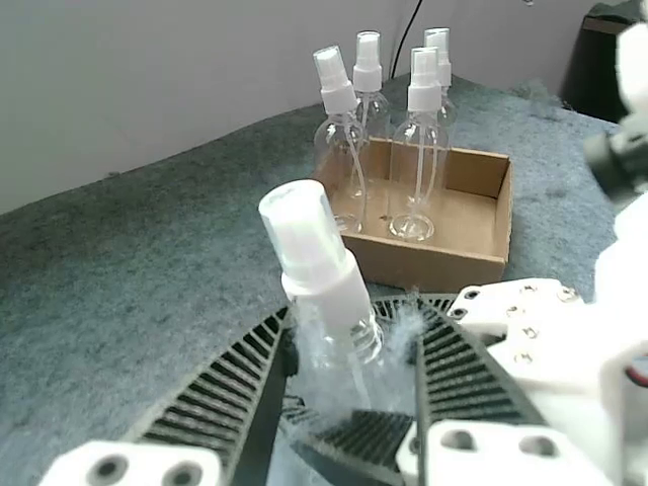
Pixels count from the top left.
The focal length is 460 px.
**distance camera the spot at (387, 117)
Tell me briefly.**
Maybe 37.8 centimeters.

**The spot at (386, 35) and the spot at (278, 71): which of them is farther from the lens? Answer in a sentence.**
The spot at (386, 35) lies farther out.

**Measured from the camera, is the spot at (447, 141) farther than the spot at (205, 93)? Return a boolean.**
false

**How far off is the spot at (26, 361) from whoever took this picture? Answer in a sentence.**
That's 28.6 centimeters.

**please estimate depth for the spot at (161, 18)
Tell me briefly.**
Close to 42.0 centimeters.

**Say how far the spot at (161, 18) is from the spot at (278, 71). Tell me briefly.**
Just about 15.2 centimeters.

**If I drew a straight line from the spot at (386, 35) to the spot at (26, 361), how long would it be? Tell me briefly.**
Estimated: 56.0 centimeters.

